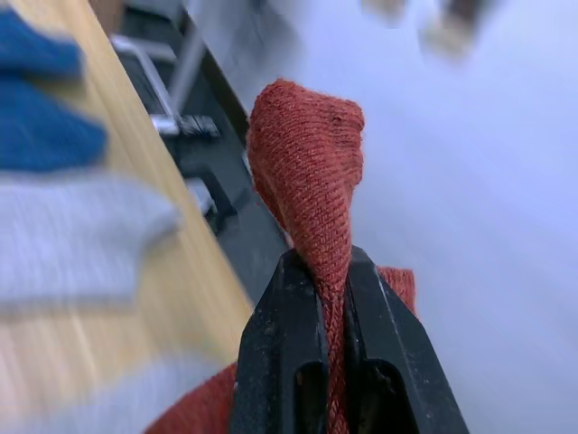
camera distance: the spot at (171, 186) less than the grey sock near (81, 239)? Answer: nope
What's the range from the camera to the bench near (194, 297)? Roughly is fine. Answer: about 23 centimeters
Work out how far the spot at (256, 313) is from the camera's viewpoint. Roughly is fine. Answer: about 7 centimeters
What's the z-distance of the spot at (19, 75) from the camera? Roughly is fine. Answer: about 26 centimeters
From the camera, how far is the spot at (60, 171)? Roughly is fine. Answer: about 24 centimeters
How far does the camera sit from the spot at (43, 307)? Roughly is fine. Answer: about 18 centimeters
